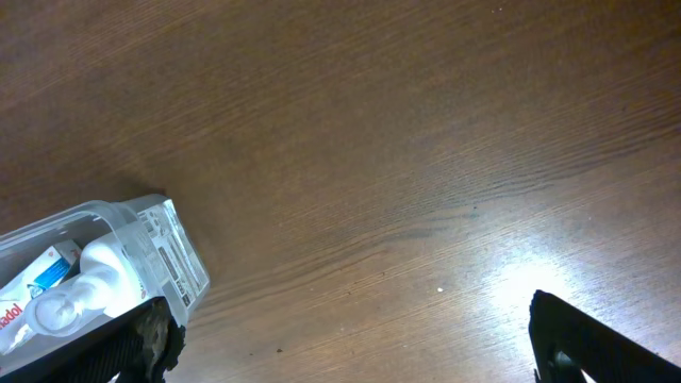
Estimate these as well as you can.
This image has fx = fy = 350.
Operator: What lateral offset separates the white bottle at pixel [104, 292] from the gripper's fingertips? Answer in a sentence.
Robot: It comes to 167 mm left.
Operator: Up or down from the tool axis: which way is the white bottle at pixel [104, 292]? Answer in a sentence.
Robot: The gripper should go down.
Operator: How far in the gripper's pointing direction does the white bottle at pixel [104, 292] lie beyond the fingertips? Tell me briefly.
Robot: About 119 mm.
